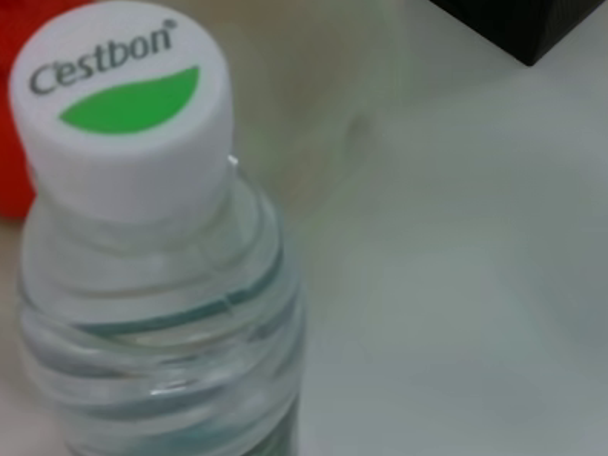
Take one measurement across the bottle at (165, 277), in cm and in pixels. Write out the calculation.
Physical size ≈ 5.6 cm
Edge pixels: (20, 283), (298, 273)
Size in the image = sqrt((298 - 20)^2 + (283 - 273)^2) = 278 px
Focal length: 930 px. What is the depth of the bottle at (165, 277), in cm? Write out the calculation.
Distance from the camera = focal length * physical size / size in the image = 930 * 5.6 / 278 = 18.7 cm
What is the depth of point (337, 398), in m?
0.306
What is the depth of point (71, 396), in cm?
18.8
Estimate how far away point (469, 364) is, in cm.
31.6
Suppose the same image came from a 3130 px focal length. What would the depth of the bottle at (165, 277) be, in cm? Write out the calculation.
Distance from the camera = focal length * physical size / size in the image = 3130 * 5.6 / 278 = 63.1 cm
